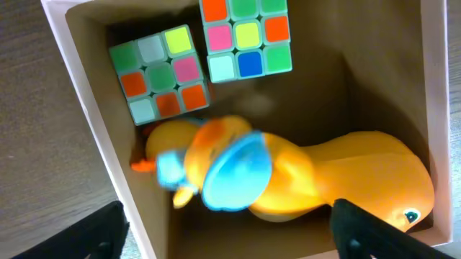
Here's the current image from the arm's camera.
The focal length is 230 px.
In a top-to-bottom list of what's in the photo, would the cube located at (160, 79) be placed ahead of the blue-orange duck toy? Yes.
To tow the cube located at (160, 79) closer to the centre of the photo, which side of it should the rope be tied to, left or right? Right.
